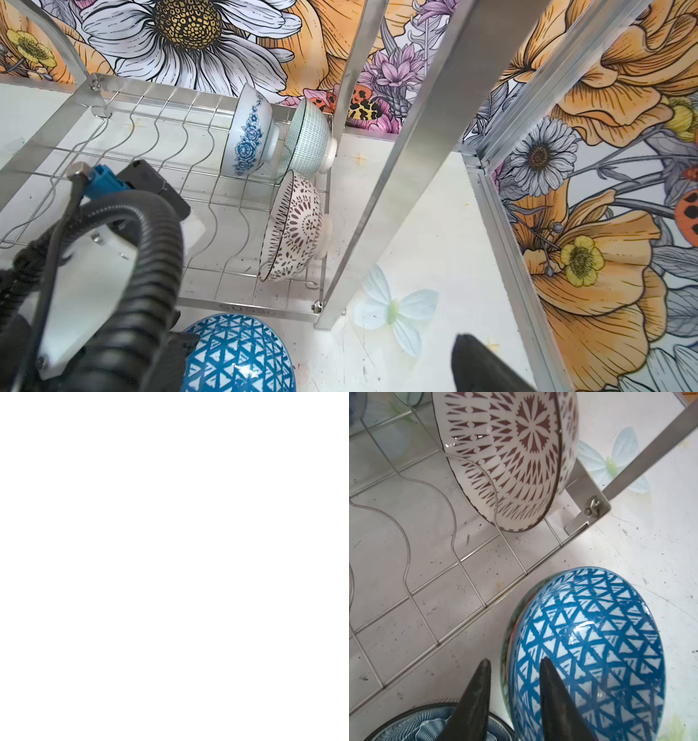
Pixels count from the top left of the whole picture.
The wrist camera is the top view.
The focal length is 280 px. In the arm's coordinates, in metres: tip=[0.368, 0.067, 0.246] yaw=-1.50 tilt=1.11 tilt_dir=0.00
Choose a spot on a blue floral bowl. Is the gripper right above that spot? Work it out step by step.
Blue floral bowl: pixel (248, 135)
Going straight down, the gripper lands at: (290, 387)
Gap right in the picture ≈ -0.061 m
Gap up in the picture ≈ 0.227 m
Picture right, in the arm's axes = (cos(yaw), sin(yaw)) = (cos(-1.50), sin(-1.50)) = (0.071, -0.997)
Picture up, in the arm's axes = (-sin(yaw), cos(yaw)) = (0.997, 0.071)
Move = gap right × picture right + gap up × picture up = -0.061 × (0.071, -0.997) + 0.227 × (0.997, 0.071) = (0.222, 0.077) m
New position = tip + move = (0.368, 0.067) + (0.222, 0.077) = (0.590, 0.144) m
Distance to move = √(0.222² + 0.077²) = 0.235 m
Lined up (within 0.02 m)? 0.235 ≥ 0.02, so no
